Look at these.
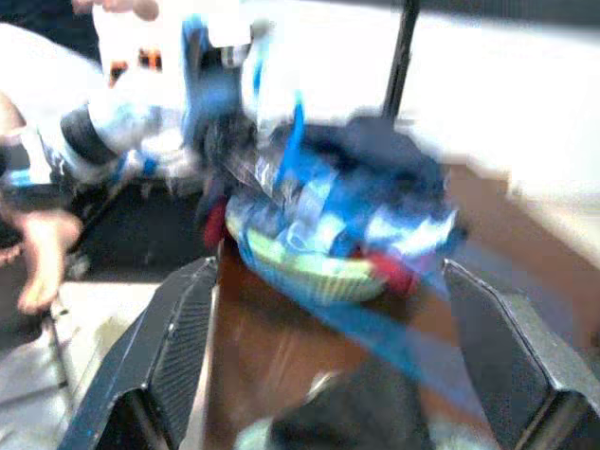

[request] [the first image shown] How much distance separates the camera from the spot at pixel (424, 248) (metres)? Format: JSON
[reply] {"answer_m": 0.422}
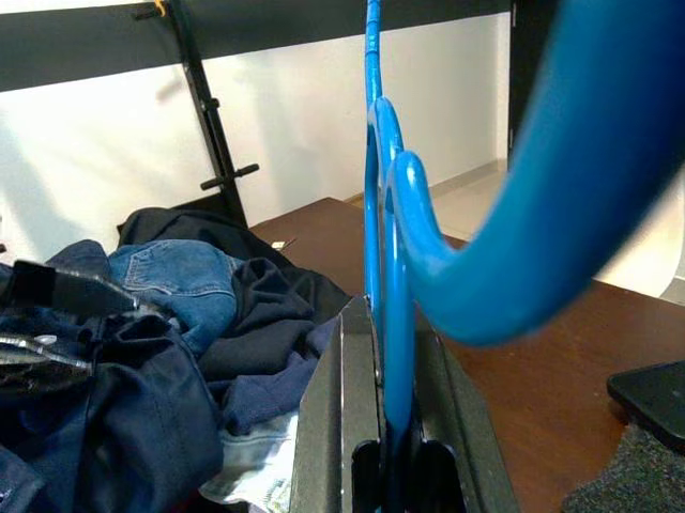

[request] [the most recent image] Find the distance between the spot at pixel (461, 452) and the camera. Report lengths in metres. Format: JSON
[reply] {"answer_m": 0.065}
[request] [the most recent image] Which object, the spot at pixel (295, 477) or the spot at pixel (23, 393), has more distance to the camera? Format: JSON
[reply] {"answer": "spot at pixel (23, 393)"}
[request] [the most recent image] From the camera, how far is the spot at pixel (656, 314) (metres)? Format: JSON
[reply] {"answer_m": 0.444}
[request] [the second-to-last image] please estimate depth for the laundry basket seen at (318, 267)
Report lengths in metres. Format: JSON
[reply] {"answer_m": 0.416}
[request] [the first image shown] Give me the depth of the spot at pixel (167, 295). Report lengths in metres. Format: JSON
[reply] {"answer_m": 0.085}
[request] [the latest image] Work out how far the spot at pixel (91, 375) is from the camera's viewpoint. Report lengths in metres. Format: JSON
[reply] {"answer_m": 0.239}
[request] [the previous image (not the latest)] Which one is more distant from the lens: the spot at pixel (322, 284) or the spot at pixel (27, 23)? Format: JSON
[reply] {"answer": "spot at pixel (27, 23)"}
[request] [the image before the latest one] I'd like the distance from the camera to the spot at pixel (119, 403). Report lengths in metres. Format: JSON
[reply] {"answer_m": 0.064}
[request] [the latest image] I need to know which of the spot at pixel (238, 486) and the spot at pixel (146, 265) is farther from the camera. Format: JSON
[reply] {"answer": "spot at pixel (146, 265)"}
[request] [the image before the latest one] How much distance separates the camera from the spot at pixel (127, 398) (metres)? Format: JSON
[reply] {"answer_m": 0.065}
